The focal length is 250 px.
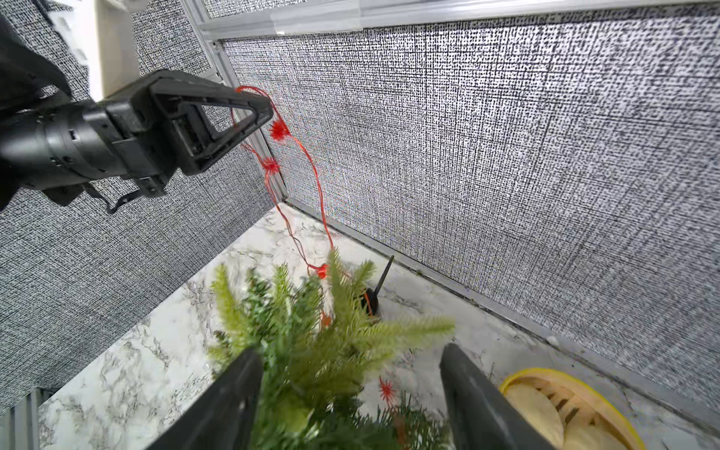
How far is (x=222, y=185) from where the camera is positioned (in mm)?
766

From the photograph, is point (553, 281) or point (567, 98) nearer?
point (567, 98)

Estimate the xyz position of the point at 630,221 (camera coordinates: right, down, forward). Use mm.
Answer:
(298, 3, 268)

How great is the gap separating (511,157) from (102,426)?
0.849 metres

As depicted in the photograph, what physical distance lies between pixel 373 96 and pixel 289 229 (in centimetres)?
48.3

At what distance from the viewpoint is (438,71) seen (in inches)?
12.59

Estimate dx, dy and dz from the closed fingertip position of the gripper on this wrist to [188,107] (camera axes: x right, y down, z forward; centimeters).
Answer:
(-11.8, -12.5, 8.6)

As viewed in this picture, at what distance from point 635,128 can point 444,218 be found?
10.08 inches

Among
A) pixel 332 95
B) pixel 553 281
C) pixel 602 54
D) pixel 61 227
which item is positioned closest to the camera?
pixel 602 54

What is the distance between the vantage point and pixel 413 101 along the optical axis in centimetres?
36.7

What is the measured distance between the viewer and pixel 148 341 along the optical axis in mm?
609

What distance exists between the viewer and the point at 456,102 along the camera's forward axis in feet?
1.068

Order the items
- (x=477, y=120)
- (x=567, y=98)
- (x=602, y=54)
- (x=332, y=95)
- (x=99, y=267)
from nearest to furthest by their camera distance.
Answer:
(x=602, y=54)
(x=567, y=98)
(x=477, y=120)
(x=332, y=95)
(x=99, y=267)

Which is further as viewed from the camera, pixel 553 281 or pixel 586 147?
pixel 553 281

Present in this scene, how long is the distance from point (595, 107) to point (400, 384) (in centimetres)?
44.9

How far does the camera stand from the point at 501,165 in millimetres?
330

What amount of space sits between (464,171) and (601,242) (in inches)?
6.95

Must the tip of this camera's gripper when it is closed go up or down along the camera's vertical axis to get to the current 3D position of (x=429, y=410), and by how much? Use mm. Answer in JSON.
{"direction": "down", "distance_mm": 240}

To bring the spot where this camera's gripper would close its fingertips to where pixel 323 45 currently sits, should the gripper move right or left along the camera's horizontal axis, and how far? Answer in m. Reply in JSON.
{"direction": "left", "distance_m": 0.047}

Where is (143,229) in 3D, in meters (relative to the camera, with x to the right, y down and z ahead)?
(-0.539, 0.027, 0.655)

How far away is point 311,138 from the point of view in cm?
60.2

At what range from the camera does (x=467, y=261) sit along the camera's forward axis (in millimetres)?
477

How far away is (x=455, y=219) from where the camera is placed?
437 millimetres

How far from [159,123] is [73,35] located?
0.057 meters

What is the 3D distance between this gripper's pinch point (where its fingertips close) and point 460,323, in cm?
46.8

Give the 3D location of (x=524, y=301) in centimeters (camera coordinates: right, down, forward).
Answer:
(30.0, 13.4, 43.4)

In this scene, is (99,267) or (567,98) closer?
(567,98)
